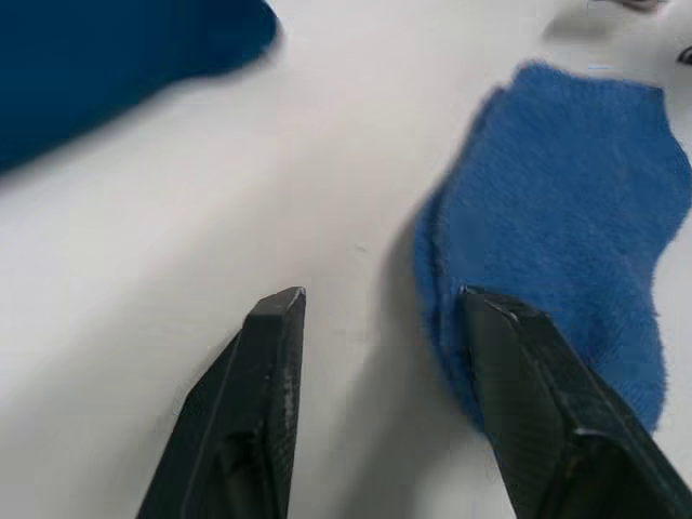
From where this photo was taken, how far away is pixel <657, 210>? Measure in centimetres.
14.2 cm
Pixel <635, 87>: how much farther than pixel <457, 310>? Measure in centimetres.
6.4 cm
What depth would a depth sensor at the camera report for pixel <555, 353>? Measure in centimetres.
6.6 cm
